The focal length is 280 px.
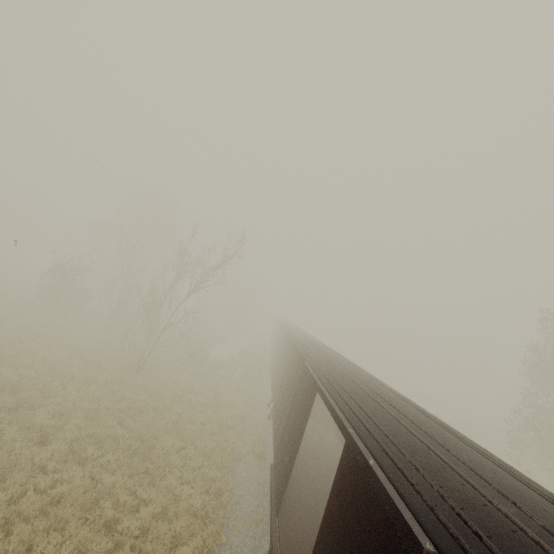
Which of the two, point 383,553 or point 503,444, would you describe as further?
point 503,444

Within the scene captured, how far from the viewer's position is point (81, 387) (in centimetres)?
1328

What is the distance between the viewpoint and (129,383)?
50.6 ft

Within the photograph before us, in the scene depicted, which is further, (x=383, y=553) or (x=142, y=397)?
(x=142, y=397)

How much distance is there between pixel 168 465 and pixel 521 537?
10.7m

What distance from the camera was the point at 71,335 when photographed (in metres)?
19.7

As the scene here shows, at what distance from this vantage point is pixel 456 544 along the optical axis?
2.26 meters

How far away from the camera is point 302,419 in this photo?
7672mm

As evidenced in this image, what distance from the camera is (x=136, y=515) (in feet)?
24.3

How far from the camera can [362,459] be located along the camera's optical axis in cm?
354

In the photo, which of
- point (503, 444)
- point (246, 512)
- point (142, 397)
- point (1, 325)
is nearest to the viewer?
point (246, 512)

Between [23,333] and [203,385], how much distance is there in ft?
35.9

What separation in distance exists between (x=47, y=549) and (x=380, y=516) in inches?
293

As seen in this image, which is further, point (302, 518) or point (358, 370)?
point (358, 370)

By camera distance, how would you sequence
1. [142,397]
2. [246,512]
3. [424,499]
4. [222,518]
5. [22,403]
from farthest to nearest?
[142,397] > [22,403] > [246,512] > [222,518] > [424,499]

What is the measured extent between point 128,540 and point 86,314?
24508mm

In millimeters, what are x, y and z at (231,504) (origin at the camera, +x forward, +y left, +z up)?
(8898, 1460, -7299)

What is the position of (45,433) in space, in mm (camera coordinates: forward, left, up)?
(9250, 7732, -5218)

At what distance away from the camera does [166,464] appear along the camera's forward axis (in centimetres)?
1005

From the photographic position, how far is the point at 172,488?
887 centimetres

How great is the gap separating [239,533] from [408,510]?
7661 mm
